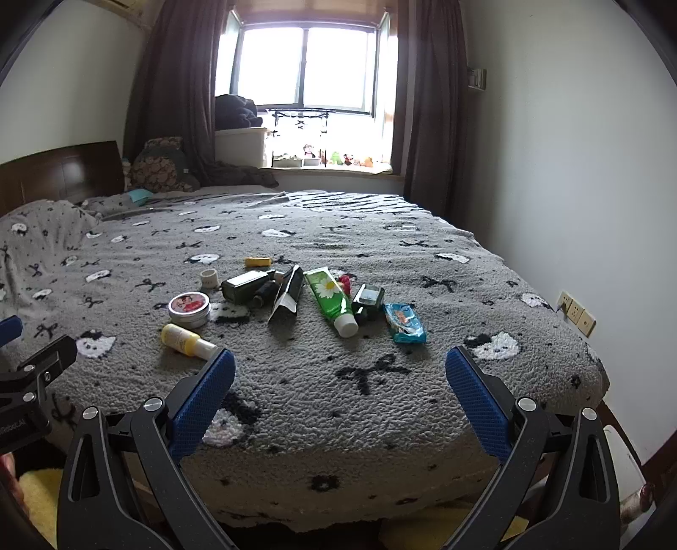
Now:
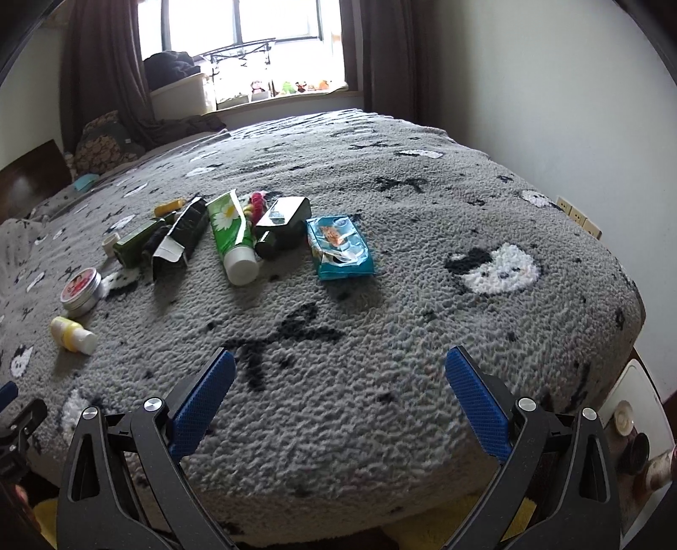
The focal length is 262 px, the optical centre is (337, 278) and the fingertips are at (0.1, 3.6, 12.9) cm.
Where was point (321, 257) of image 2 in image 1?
[398, 329]
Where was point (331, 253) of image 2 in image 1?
[403, 328]
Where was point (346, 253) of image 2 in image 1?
[410, 329]
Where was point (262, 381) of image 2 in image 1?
[368, 390]
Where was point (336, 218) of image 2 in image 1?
[402, 305]
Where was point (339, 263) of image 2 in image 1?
[408, 334]
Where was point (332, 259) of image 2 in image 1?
[404, 331]
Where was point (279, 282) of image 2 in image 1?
[369, 339]
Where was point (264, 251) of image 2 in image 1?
[360, 319]
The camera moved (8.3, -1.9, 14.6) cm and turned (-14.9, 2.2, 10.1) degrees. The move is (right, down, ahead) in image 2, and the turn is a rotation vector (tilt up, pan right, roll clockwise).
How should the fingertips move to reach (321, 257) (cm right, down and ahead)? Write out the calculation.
Match in image 1: (398, 329)
Lens distortion: small
With the camera's turn undone = (398, 329) rotated by (14.9, -2.2, -10.1) degrees = (389, 250)
Disparity in x = 389 - 321 = 68 px
Pixels from centre = 389 - 337 = 52 px
Depth = (focal length * move right - pixels from centre * move ahead) / disparity = (262 * 8.3 - 52 * 14.6) / 68 = (2174.6 - 759.2) / 68 = 1415.4 / 68 = 20.8 cm
Right of the camera = (x - centre x) * depth / focal length = (321 - 337) * 20.8 / 262 = -1.3 cm
Down from the camera = (y - centre y) * depth / focal length = (257 - 278) * 20.8 / 262 = -1.7 cm
From the fingertips = (right, down, depth) - fingertips = (-1.3, -1.7, 20.8) - (0.1, 3.6, 12.9) = (-1.4, -5.3, 7.9) cm
Between the fingers? no
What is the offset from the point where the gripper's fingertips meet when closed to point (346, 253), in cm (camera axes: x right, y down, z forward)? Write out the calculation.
Match in image 1: (410, 329)
Lens distortion: too large to triangulate
Depth: about 21.0 cm
Right of the camera = (x - centre x) * depth / focal length = (346 - 337) * 21.0 / 262 = 0.7 cm
Down from the camera = (y - centre y) * depth / focal length = (253 - 278) * 21.0 / 262 = -2.0 cm
From the fingertips = (right, down, depth) - fingertips = (0.7, -2.0, 21.0) - (0.1, 3.6, 12.9) = (0.6, -5.6, 8.1) cm
Between the fingers? no
